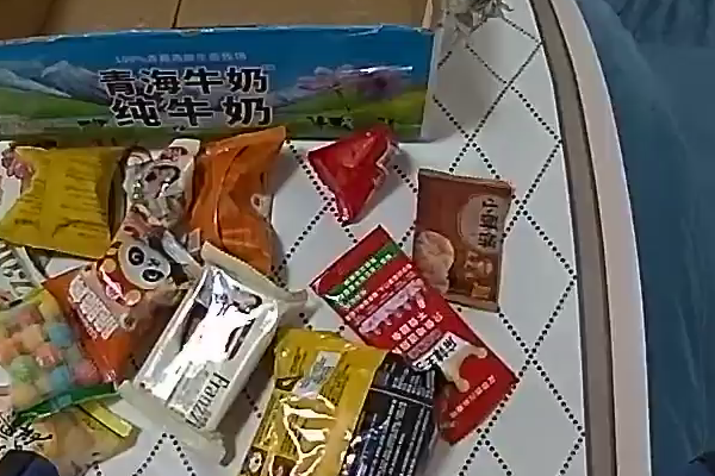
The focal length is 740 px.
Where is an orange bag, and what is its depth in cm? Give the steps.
Pixel: (237, 188)
Edge pixels: (187, 198), (267, 202)
Size in pixels = sqrt((267 - 187)**2 + (202 - 198)**2) = 80 px
Physical size ~ 5.8 cm
Distance from the camera = focal length * physical size / size in pixels = 740 * 5.8 / 80 = 53.6 cm
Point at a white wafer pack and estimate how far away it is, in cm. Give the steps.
Pixel: (213, 349)
Edge pixels: (170, 432), (254, 271)
Size in pixels = sqrt((254 - 170)**2 + (432 - 271)**2) = 182 px
Physical size ~ 11.9 cm
Distance from the camera = focal length * physical size / size in pixels = 740 * 11.9 / 182 = 48.4 cm
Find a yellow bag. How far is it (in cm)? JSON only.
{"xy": [58, 194], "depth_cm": 49.8}
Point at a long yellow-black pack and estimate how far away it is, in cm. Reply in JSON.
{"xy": [315, 474], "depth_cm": 42.9}
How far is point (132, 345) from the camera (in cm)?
47.3
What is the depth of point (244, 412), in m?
0.473
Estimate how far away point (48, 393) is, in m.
0.447
